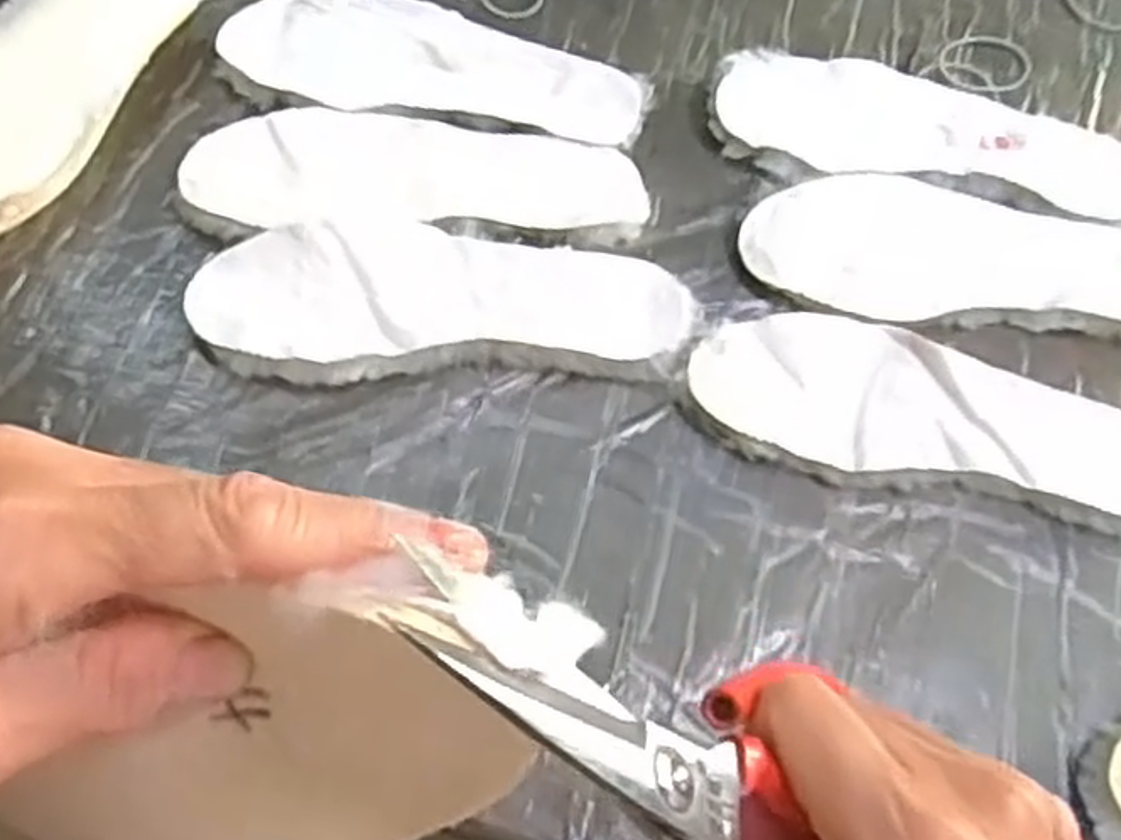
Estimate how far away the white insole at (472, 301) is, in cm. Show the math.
Edge pixels: (181, 308), (694, 298)
True size ≈ 28.0 cm
Size in the image = √((694 - 181)² + (308 - 298)²) = 513 px
Focal length ≈ 1120 px
Depth = focal length × true size / size in the image = 1120 × 28.0 / 513 = 61.1 cm
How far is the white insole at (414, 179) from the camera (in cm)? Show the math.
Edge pixels: (177, 170), (639, 170)
True size ≈ 26.6 cm
Size in the image = 639 - 177 = 462 px
Depth = focal length × true size / size in the image = 1120 × 26.6 / 462 = 64.5 cm
